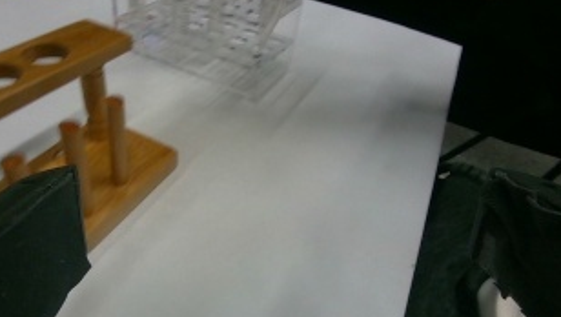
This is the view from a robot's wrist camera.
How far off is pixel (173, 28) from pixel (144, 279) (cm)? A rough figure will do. That's roughly 23cm.
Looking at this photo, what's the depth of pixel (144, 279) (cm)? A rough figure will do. It's about 20cm away.
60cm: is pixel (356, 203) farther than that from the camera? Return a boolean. false
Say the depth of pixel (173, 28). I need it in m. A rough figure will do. That's 0.35m.
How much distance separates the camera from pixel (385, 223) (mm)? Maybe 265mm.
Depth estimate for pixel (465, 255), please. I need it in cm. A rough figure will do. Approximately 30cm.
